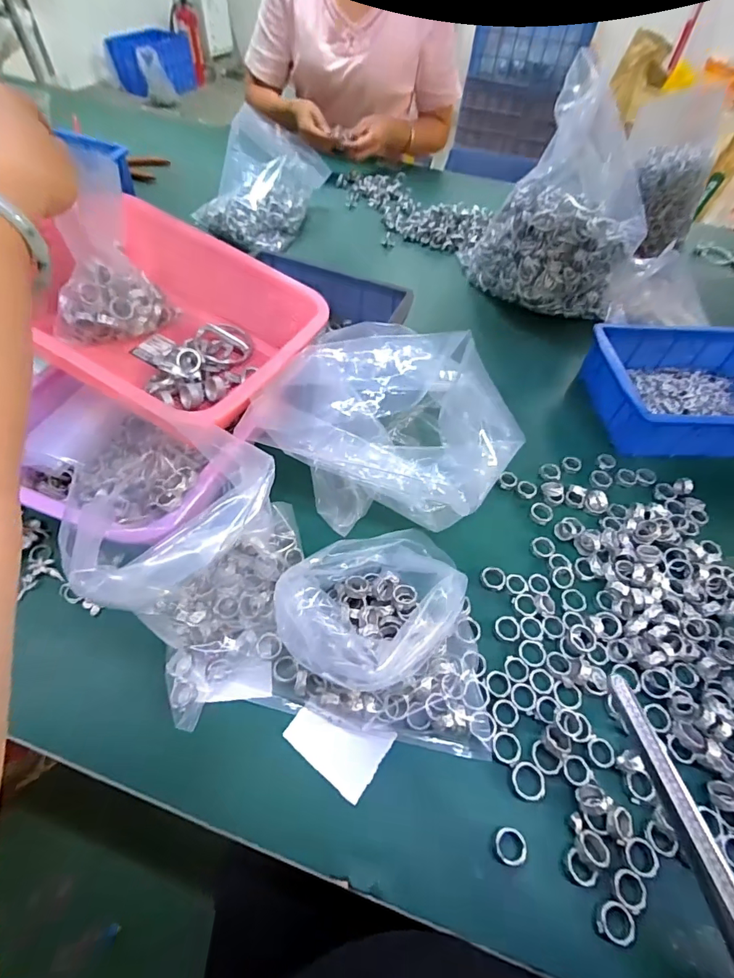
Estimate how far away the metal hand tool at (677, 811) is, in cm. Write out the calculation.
Opposite edges: (609, 677), (733, 950)
Actual size across the line of sight ≈ 16.6 cm
Apparent size = √((733 − 609)² + (950 − 677)²) = 300 px
Focal length ≈ 450 px
Distance = focal length × actual size / apparent size = 450 × 16.6 / 300 = 24.9 cm
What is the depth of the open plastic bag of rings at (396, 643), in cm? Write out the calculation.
Opposite edges: (410, 529), (410, 742)
Actual size across the line of sight ≈ 17.2 cm
Apparent size = 742 − 529 = 213 px
Distance = focal length × actual size / apparent size = 450 × 17.2 / 213 = 36.3 cm
